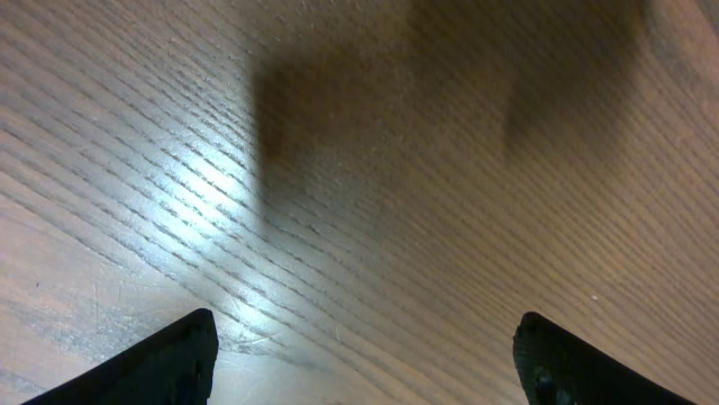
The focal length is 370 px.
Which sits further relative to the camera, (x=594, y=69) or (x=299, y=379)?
(x=299, y=379)

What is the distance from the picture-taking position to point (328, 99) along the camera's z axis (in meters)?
0.125

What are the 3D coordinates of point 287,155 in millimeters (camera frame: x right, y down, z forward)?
(-27, -17, 131)

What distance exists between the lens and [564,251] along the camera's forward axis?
0.521 feet

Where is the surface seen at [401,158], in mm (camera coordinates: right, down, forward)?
(15, -17, 136)

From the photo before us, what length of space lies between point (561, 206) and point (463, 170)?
0.047 meters

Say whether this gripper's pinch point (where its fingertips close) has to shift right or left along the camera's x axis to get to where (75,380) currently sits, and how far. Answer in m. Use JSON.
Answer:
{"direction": "left", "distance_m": 0.046}

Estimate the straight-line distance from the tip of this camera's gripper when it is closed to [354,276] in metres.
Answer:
0.056

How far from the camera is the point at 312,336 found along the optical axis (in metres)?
0.160

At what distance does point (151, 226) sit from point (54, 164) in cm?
3.6

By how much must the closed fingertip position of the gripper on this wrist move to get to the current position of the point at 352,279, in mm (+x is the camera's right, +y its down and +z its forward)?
(-3, -2, 56)

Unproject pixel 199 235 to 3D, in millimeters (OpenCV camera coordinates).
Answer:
(-61, 12, 138)

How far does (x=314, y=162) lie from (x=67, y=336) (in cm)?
12.4

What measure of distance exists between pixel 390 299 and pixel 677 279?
0.139 metres

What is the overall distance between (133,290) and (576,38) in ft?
0.625

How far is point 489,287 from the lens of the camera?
6.34 inches

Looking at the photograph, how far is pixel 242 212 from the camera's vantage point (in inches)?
5.36

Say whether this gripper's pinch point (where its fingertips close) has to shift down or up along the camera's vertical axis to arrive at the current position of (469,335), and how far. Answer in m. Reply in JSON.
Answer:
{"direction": "down", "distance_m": 0.028}

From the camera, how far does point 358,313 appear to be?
0.158m

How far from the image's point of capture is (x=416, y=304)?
16.0cm

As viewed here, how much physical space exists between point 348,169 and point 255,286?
0.061 metres

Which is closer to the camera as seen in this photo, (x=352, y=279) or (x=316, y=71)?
(x=316, y=71)

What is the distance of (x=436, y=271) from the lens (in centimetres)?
15.5

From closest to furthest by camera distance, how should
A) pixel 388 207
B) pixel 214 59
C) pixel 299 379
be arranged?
pixel 214 59 → pixel 388 207 → pixel 299 379

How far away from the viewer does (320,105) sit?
0.126 meters

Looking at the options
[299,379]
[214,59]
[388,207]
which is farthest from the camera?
[299,379]
